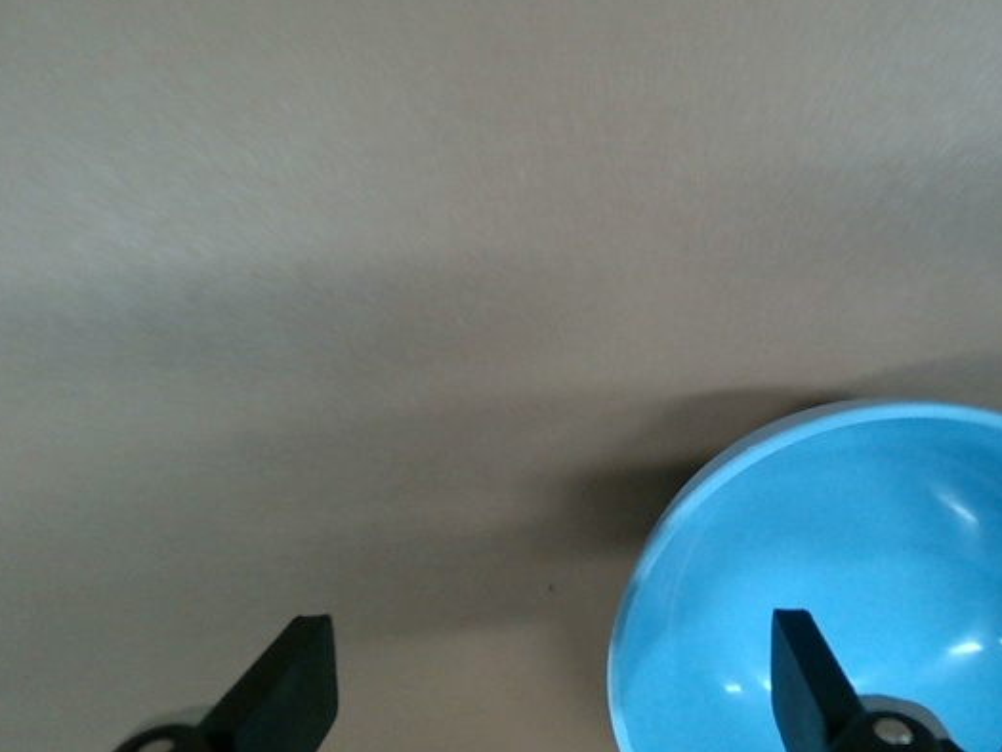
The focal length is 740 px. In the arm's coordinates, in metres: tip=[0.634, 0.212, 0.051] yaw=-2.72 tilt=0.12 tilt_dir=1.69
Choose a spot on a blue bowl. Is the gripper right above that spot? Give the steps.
Blue bowl: pixel (985, 579)
Going straight down, the gripper lands at: (576, 512)
Gap right in the picture ≈ 0.119 m
Gap up in the picture ≈ -0.017 m
Picture right, in the arm's axes = (cos(yaw), sin(yaw)) = (cos(-2.72), sin(-2.72)) = (-0.912, -0.409)
Picture up, in the arm's axes = (-sin(yaw), cos(yaw)) = (0.409, -0.912)
Move = gap right × picture right + gap up × picture up = 0.119 × (-0.912, -0.409) + (-0.017) × (0.409, -0.912) = (-0.115, -0.033) m
New position = tip + move = (0.634, 0.212) + (-0.115, -0.033) = (0.519, 0.179) m
Distance to move = √((-0.115)² + (-0.033)²) = 0.120 m
Lined up (within 0.02 m)? 0.120 ≥ 0.02, so no
